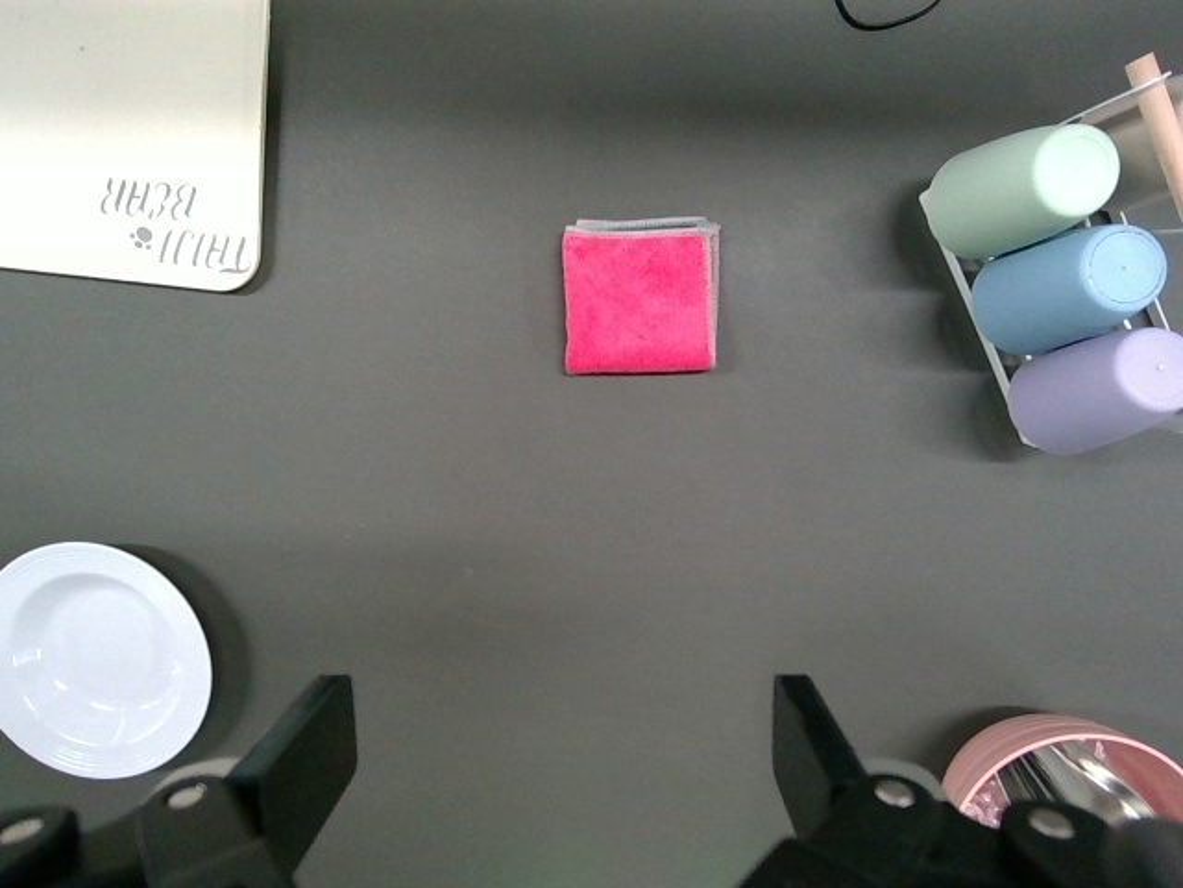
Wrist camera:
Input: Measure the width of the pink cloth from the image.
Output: 0.119 meters or so.
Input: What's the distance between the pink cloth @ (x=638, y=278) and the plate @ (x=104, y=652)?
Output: My estimate is 0.596 meters.
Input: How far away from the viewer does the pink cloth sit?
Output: Close to 0.569 meters.
